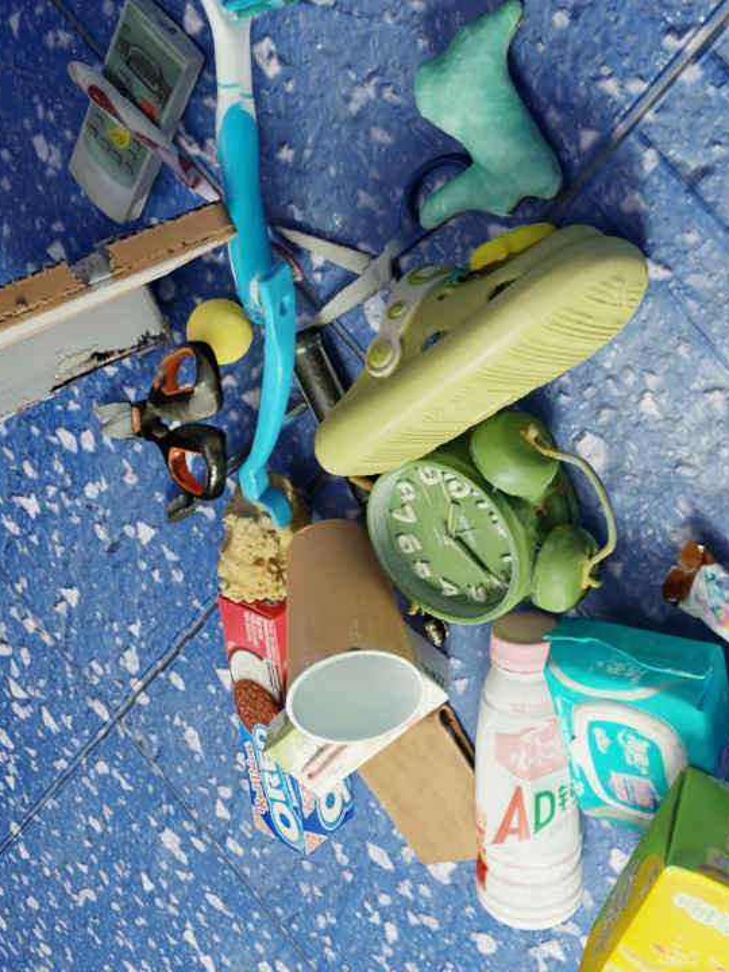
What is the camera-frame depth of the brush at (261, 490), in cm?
73.2
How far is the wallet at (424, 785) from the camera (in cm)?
84.0
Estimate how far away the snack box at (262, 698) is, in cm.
86.9
